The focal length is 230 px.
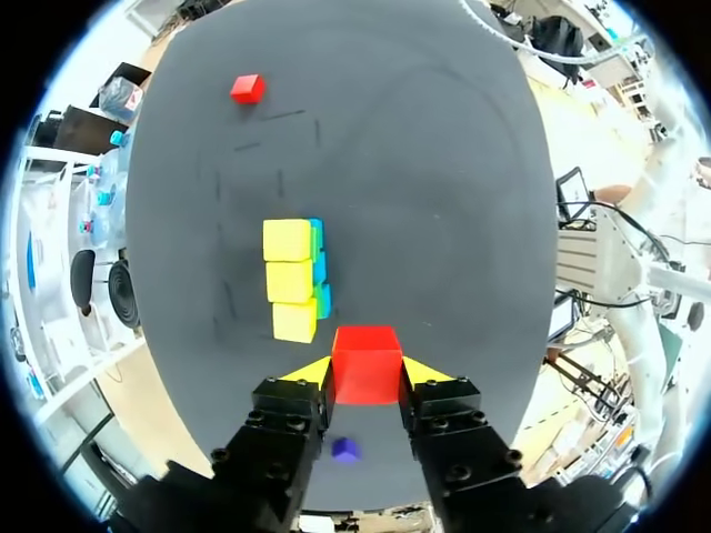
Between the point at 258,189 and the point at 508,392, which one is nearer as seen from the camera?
the point at 258,189

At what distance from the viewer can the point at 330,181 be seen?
24.0 cm

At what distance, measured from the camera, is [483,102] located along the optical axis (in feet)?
0.752

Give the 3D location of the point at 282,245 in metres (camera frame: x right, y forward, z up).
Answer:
(-0.060, 0.160, 0.018)

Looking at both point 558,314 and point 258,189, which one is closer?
point 258,189

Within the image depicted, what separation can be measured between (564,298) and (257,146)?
1166 millimetres

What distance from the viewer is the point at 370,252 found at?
254 millimetres

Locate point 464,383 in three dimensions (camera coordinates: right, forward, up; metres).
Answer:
(0.035, 0.071, -0.040)

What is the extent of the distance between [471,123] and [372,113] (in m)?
0.128

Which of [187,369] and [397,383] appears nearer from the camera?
[397,383]

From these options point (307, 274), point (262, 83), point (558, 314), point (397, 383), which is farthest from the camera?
point (558, 314)

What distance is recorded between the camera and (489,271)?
0.266 meters

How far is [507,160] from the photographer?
9.61 inches

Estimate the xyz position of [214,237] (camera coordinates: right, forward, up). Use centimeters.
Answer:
(-18.4, 24.0, 4.2)

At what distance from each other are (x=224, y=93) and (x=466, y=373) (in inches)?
20.57

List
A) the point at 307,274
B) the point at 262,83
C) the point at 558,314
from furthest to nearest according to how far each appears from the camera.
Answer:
1. the point at 558,314
2. the point at 262,83
3. the point at 307,274

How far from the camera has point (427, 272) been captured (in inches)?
10.29

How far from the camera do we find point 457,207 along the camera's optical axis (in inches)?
9.90

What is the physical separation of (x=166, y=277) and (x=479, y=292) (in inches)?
16.81

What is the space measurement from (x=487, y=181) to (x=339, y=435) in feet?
1.362

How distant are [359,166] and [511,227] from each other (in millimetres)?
206

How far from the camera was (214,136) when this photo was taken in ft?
0.716

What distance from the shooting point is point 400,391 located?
0.091m
